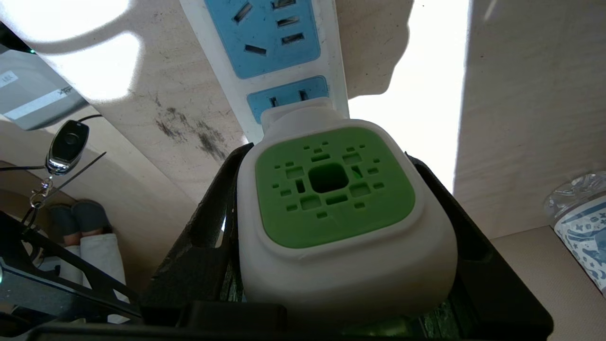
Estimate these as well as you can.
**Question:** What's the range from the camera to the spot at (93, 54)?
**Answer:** 14.6 centimeters

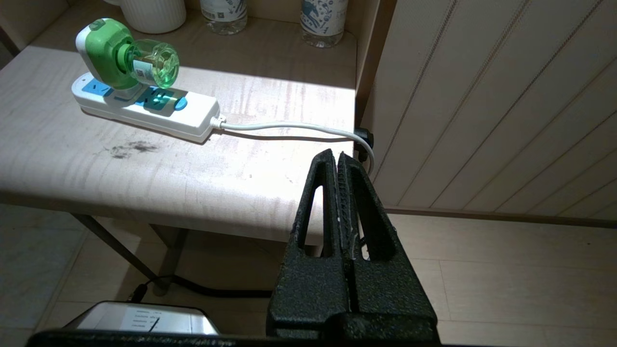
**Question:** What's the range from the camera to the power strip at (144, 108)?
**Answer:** 36.5 centimeters

